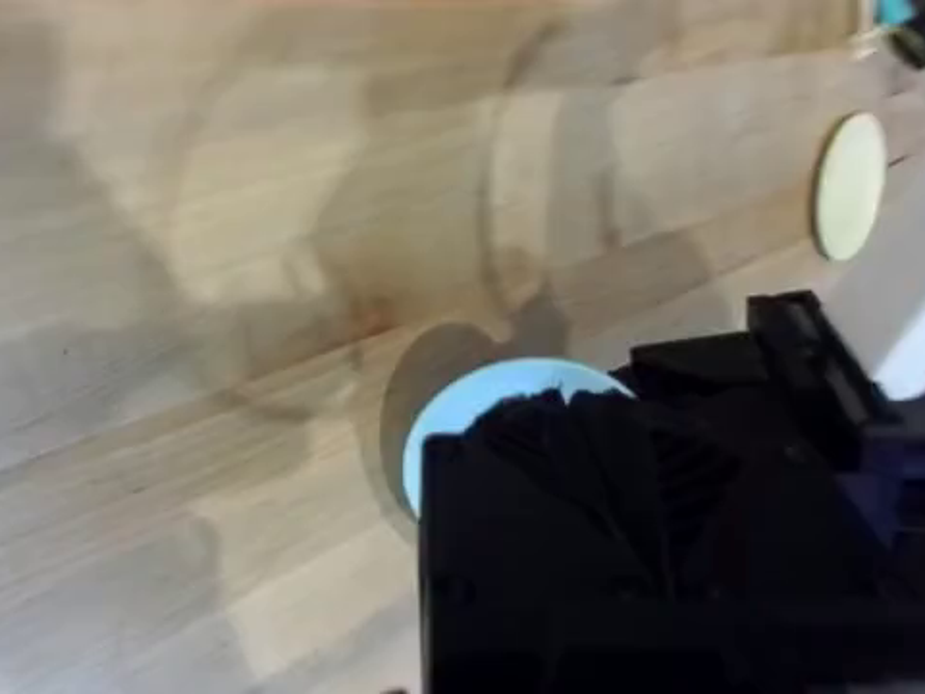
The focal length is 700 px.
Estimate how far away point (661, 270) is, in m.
0.441
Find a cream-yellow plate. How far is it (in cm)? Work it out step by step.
Location: (852, 184)
Edge pixels: (839, 261), (856, 112)
Size in the image = √((856 − 839)² + (261 − 112)²) = 150 px
Real size ≈ 11.7 cm
Distance from the camera = focal length × real size / size in the image = 700 × 11.7 / 150 = 54.6 cm
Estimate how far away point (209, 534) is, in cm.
28.5
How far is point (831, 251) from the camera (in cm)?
56.9
